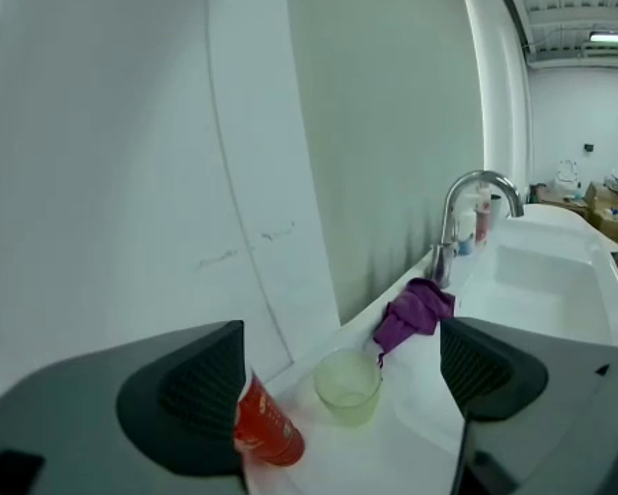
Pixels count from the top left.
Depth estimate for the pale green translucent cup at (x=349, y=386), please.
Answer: 28.2 centimeters
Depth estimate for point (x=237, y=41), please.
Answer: 16.3 centimeters
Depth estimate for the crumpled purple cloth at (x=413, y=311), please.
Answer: 33.6 centimeters
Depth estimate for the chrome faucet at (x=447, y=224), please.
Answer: 36.0 centimeters
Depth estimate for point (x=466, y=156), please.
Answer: 81.7 centimeters
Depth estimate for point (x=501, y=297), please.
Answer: 45.1 centimeters
